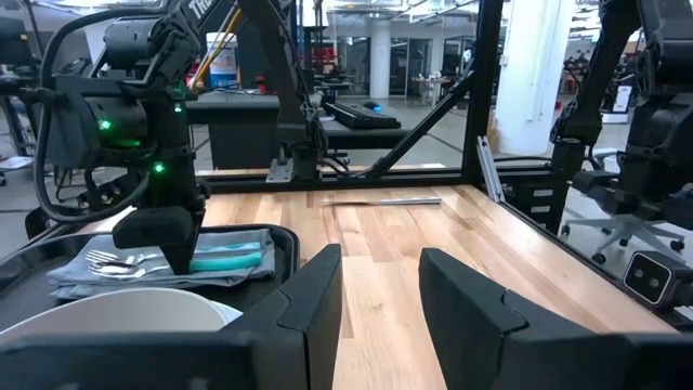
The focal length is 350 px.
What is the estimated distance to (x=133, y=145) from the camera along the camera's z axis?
322 millimetres

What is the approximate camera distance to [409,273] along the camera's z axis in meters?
0.445

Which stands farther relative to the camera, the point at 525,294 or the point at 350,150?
the point at 350,150

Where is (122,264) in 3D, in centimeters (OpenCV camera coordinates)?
(-27.7, 8.1, 42.5)

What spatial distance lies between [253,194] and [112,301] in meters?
0.414

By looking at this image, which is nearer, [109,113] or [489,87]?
[109,113]

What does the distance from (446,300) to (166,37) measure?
338 mm

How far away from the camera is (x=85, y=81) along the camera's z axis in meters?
0.280

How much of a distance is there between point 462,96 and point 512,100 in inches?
125.89

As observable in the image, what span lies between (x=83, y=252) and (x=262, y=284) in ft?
0.785

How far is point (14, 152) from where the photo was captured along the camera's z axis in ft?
10.606

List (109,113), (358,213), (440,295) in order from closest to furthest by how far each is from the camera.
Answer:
1. (440,295)
2. (109,113)
3. (358,213)

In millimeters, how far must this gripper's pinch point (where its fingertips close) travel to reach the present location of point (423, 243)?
419

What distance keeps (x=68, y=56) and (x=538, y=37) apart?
3716mm

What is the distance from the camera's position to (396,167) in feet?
2.588

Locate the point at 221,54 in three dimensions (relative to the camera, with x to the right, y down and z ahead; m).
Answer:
(-0.435, -0.488, 1.186)

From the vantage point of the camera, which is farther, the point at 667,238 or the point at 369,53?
the point at 369,53

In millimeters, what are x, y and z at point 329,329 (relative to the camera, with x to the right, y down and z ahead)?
(-5, 30, 81)

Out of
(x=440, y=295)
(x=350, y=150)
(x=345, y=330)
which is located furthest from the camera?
(x=350, y=150)

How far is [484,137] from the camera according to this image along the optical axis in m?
0.709

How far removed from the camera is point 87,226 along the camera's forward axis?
1.749 feet

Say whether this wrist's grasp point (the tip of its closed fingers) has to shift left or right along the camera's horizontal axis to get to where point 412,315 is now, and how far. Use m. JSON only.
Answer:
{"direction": "right", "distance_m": 0.057}

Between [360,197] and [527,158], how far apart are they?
17.31 inches

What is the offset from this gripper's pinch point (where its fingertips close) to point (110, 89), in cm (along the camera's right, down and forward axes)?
(-21.1, -11.1, 18.3)

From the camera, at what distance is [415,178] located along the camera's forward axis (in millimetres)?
726

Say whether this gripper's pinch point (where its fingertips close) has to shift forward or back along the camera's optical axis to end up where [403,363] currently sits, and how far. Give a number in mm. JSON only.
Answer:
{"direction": "forward", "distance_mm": 206}

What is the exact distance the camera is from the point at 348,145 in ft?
3.184
